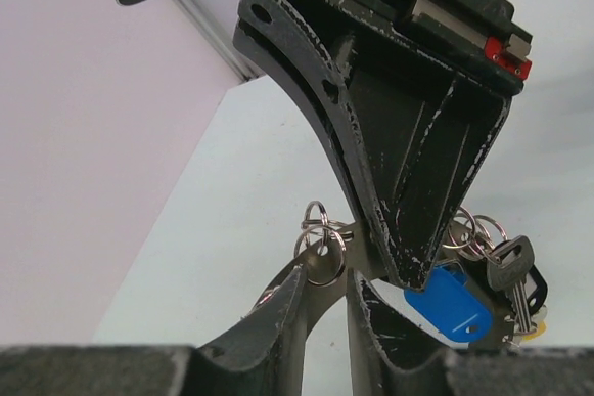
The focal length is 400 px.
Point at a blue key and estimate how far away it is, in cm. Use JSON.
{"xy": [446, 304], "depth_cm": 18.9}
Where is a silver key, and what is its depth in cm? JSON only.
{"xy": [509, 263], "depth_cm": 18.3}
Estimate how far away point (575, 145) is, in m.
0.365
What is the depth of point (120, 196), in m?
0.668
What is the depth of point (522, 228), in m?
0.346
